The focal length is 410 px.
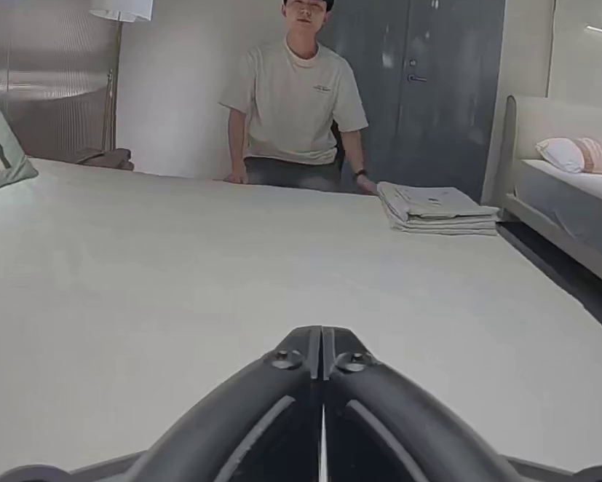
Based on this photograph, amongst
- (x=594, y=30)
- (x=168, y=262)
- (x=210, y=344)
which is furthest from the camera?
(x=594, y=30)

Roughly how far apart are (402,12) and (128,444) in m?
2.861

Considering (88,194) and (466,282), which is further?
(88,194)

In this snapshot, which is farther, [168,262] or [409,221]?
[409,221]

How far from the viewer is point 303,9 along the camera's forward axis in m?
1.266

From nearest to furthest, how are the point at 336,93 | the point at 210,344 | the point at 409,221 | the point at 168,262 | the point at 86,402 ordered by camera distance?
1. the point at 86,402
2. the point at 210,344
3. the point at 168,262
4. the point at 409,221
5. the point at 336,93

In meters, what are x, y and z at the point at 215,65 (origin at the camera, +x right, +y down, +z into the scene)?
(-0.604, -1.165, 2.599)

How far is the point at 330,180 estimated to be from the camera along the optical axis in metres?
1.585

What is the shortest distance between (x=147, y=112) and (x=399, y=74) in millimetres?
1800

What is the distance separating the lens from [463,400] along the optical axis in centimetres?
46.9

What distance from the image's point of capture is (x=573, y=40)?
2422mm

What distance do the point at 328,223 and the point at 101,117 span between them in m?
2.213

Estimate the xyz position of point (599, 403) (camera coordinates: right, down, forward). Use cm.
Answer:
(38.0, 23.9, 43.4)

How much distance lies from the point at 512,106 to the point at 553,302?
7.772 ft

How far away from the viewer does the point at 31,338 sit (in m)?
0.487

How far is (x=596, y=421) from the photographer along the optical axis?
0.406 metres

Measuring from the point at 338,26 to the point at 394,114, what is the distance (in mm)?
727

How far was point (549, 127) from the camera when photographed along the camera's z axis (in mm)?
2491

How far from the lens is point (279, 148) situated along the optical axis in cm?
151.3

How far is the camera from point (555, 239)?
206.0cm

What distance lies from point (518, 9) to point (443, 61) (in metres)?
0.745

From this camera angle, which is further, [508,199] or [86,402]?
[508,199]

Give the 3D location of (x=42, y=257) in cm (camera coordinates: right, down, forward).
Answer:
(-49.0, 5.3, 70.1)
